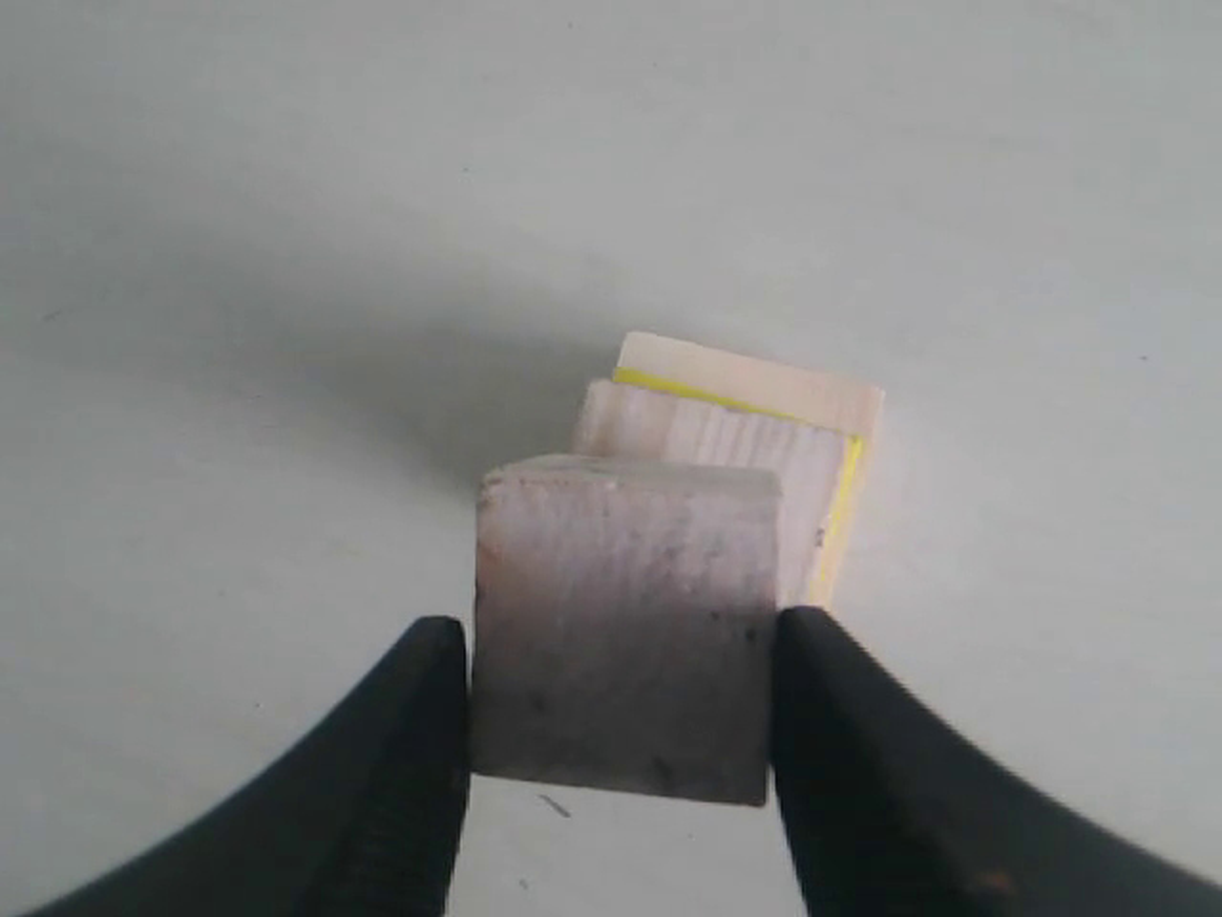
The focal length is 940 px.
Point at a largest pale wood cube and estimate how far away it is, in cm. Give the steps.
Position in the image: (625, 574)
Edges: (476, 620), (772, 636)
Size in pixels = √((772 - 476)² + (636 - 620)²) = 296 px
Real size ≈ 3.5 cm
Depth = focal length × real size / size in pixels = 940 × 3.5 / 296 = 11.1 cm
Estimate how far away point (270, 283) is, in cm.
40.5
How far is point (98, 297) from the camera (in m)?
0.424
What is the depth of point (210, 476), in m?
0.408
